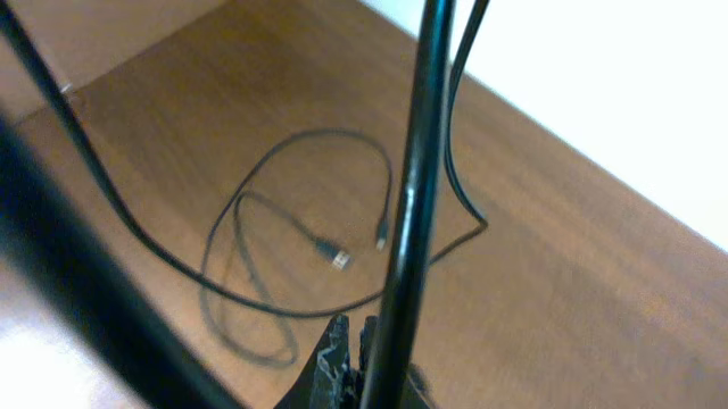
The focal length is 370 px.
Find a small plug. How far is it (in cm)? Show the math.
Pixel: (332, 251)
Endpoints: (319, 238), (346, 265)
Span in the image = sqrt((346 - 319)^2 + (265 - 238)^2) = 38 px
True span ≈ 4.2 cm
Distance = focal length * true span / span in the image = 370 * 4.2 / 38 = 40.9 cm
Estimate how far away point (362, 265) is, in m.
0.410
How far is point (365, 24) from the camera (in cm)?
57.6
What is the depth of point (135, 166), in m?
0.442
